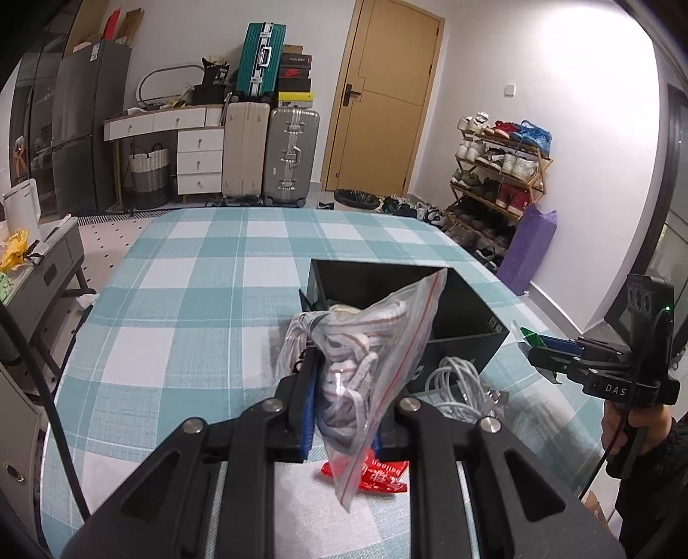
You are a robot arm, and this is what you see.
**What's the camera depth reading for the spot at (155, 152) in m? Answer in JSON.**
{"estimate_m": 1.33}

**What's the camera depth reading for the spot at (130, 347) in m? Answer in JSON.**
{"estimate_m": 0.20}

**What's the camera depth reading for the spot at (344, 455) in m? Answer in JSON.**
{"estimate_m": 0.09}

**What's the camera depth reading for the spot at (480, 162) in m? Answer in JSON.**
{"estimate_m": 1.39}

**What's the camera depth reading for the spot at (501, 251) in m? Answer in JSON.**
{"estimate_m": 1.41}

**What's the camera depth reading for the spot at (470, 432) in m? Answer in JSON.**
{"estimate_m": 0.07}

